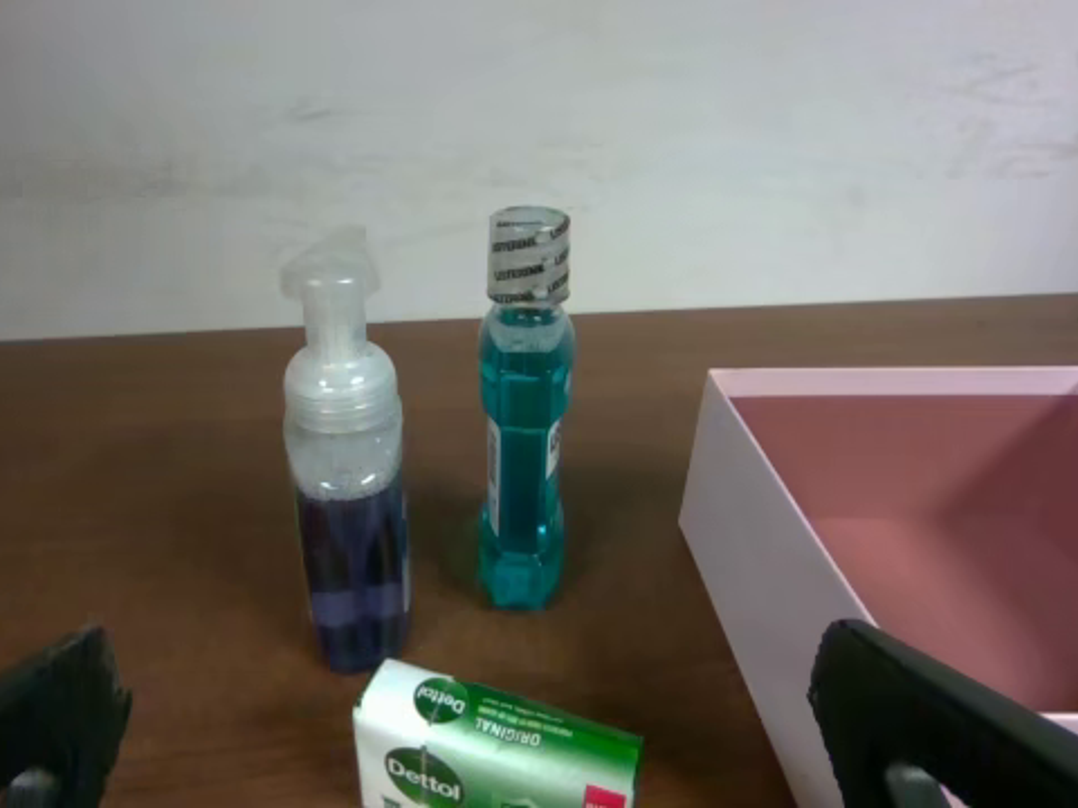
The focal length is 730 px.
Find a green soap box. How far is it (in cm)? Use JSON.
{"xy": [497, 744], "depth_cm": 21.3}
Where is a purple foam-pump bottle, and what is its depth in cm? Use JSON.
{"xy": [349, 494], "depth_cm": 26.4}
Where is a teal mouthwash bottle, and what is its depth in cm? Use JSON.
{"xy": [522, 438], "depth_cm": 28.8}
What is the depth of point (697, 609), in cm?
34.0
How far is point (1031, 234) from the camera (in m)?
0.663
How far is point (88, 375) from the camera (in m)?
0.545
